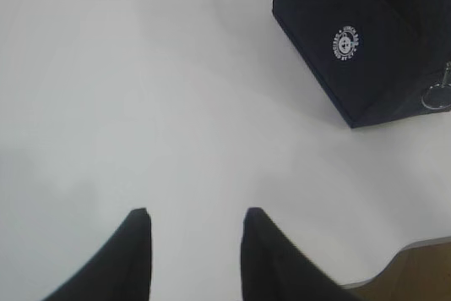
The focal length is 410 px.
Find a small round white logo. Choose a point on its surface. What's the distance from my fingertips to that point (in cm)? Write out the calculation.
Where the fingertips would meet: pixel (196, 237), depth ≈ 12.0 cm
Small round white logo: pixel (346, 40), depth ≈ 42.0 cm
Ahead = object depth - fingertip depth = 42.0 - 12.0 = 30.0 cm
Right of the fingertips ≈ 15.7 cm
Down from the fingertips ≈ -12.0 cm
Distance = √(ahead² + right² + down²) = √(30.0² + 15.7² + (-12.0)²) = 35.9 cm
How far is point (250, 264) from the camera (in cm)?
10.2
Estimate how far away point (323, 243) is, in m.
0.36
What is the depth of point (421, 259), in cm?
36.4
